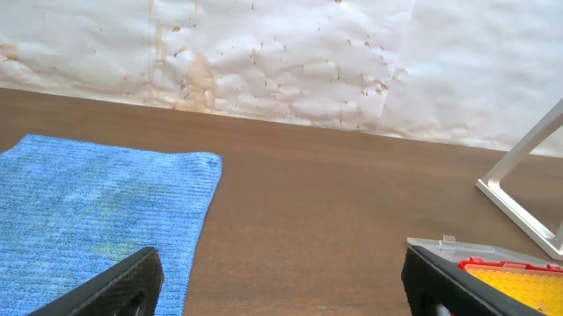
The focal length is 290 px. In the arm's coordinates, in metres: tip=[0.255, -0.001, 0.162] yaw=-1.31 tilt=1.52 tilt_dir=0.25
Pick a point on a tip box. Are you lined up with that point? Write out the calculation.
Tip box: at (515, 276)
Going straight down, the gripper lands: below the picture
Offset right in the picture ≈ 0.229 m
Offset up in the picture ≈ 0.117 m
Picture right, in the arm's axes = (cos(yaw), sin(yaw)) = (cos(-1.31), sin(-1.31)) = (0.258, -0.966)
Picture up, in the arm's axes = (-sin(yaw), cos(yaw)) = (0.966, 0.258)
Move = offset right × picture right + offset up × picture up = 0.229 × (0.258, -0.966) + 0.117 × (0.966, 0.258) = (0.172, -0.191) m
Target = tip + move = (0.255, -0.001) + (0.172, -0.191) = (0.427, -0.192) m
Length of the move = √(0.172² + (-0.191)²) = 0.257 m
Lined up (within 0.02 m)? 0.257 ≥ 0.02, so no
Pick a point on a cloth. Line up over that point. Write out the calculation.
Cloth: at (88, 211)
Going straight down, the gripper lands: below the picture
Offset right in the picture ≈ -0.201 m
Offset up in the picture ≈ 0.171 m
Picture right, in the arm's axes = (cos(yaw), sin(yaw)) = (cos(-1.31), sin(-1.31)) = (0.258, -0.966)
Picture up, in the arm's axes = (-sin(yaw), cos(yaw)) = (0.966, 0.258)
Move = offset right × picture right + offset up × picture up = -0.201 × (0.258, -0.966) + 0.171 × (0.966, 0.258) = (0.113, 0.238) m
Target = tip + move = (0.255, -0.001) + (0.113, 0.238) = (0.368, 0.237) m
Length of the move = √(0.113² + 0.238²) = 0.263 m
Lined up before the move (within 0.02 m)? 0.263 ≥ 0.02, so no
